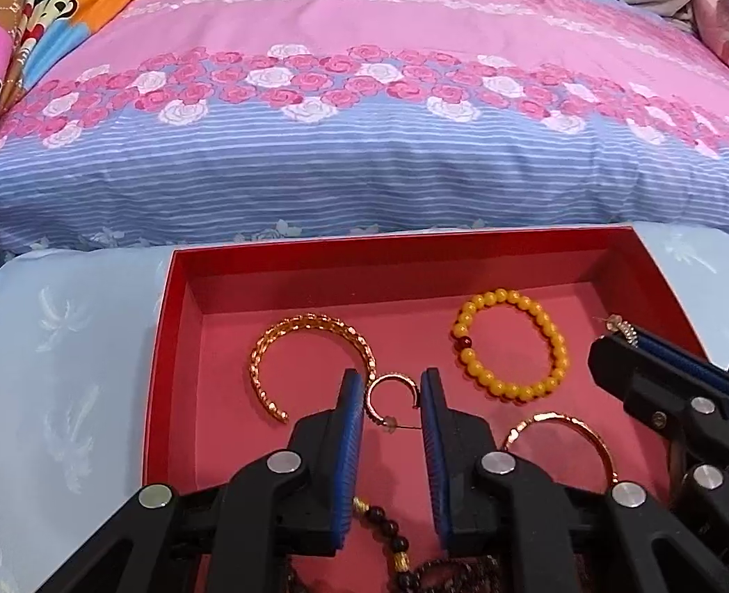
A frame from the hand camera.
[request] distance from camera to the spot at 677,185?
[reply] 28.7 centimeters
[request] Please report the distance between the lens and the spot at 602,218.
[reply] 29.8 centimeters
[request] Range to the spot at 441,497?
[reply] 7.7 centimeters
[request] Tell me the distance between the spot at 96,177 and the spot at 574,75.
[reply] 44.3 centimeters
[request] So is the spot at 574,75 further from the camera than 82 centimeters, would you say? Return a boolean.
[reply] False
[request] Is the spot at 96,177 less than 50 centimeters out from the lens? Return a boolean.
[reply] True
